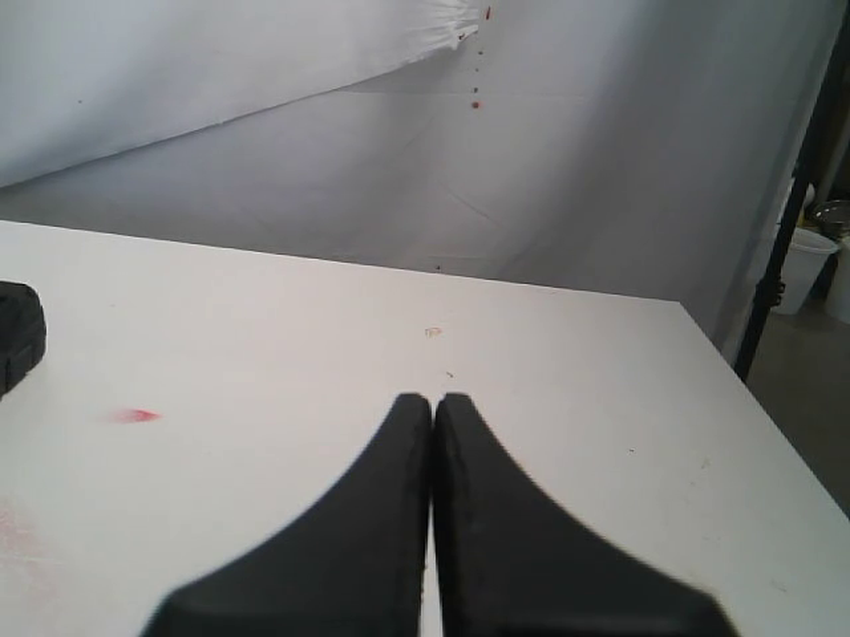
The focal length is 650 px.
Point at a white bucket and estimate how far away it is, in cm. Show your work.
Pixel: (810, 251)
Edge pixels: (792, 313), (817, 233)
Size in the image = √((817 - 792)² + (313 - 233)²) = 84 px
Actual size ≈ 32.3 cm
Depth = focal length × actual size / size in the image = 650 × 32.3 / 84 = 249.9 cm
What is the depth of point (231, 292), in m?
0.623
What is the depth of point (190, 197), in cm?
97.8
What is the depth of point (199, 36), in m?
0.876
